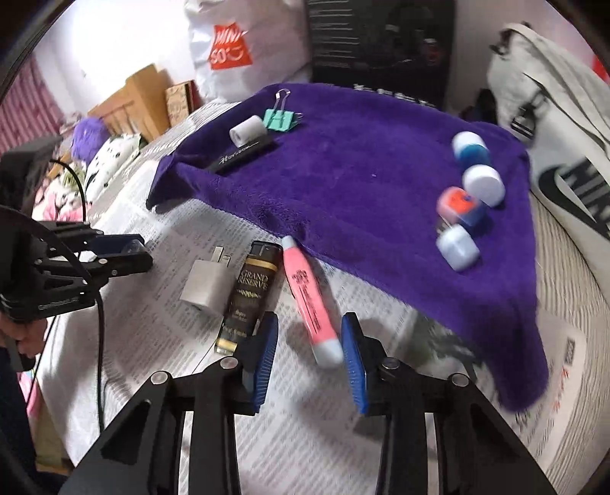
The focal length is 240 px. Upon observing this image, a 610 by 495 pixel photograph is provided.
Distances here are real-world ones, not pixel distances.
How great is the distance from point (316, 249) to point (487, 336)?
0.118m

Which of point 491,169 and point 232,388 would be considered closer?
point 232,388

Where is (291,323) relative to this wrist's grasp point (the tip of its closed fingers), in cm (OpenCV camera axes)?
(-1.2, 0.2, 0.8)

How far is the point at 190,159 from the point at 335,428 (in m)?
0.258

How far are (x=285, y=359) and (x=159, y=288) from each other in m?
0.118

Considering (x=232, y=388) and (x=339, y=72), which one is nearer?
(x=232, y=388)

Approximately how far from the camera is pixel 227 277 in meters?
0.136

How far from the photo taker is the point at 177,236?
7.33 inches

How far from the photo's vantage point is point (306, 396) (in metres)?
0.114

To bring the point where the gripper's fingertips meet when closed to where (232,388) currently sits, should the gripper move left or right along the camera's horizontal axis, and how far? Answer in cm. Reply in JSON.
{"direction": "left", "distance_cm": 2.7}

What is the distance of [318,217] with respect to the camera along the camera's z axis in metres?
0.128

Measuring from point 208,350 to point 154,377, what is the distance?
0.073 m

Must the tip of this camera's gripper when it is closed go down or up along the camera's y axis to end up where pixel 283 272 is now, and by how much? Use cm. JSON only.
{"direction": "up", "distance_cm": 2.7}

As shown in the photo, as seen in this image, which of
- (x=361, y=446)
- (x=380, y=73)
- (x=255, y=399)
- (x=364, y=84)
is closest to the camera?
(x=255, y=399)

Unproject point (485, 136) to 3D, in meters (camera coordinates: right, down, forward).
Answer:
(0.188, -0.132, 0.173)

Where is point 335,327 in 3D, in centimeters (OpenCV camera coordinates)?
(1.5, 4.0, 13.3)

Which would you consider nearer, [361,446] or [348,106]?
[361,446]

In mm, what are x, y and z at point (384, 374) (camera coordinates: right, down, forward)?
(26, 39, 70)

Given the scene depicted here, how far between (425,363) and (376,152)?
0.188 m

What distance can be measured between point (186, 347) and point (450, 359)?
167mm

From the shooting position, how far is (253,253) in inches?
6.06

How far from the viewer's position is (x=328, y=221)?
12.6 cm

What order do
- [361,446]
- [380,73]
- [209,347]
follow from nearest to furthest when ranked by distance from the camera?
[361,446], [209,347], [380,73]

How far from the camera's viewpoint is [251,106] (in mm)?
254

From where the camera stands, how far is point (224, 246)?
0.568 feet

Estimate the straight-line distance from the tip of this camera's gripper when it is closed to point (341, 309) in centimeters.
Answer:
2.1

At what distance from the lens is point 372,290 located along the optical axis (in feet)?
0.465
